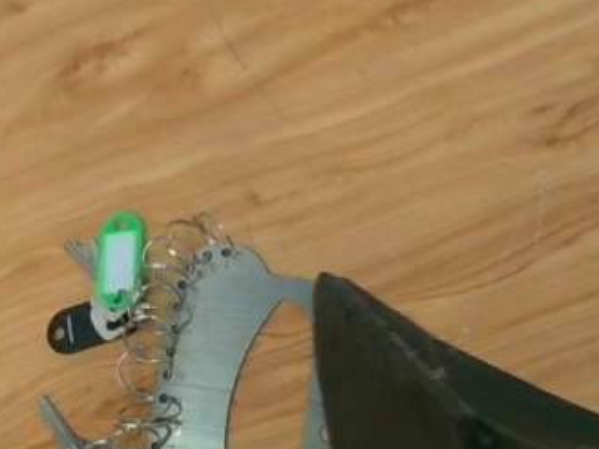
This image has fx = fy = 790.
Operator: Please determine whether the point at column 570, row 303 is closer to the camera than the point at column 92, row 148.
Robot: yes
Operator: How far is the point at column 260, row 271 from where the picture was taken (centimetres)?
Robot: 34.3
Operator: Give the 3D distance separating the point at column 92, row 148 and the point at column 174, row 8. Use centimetres.
Robot: 8.8
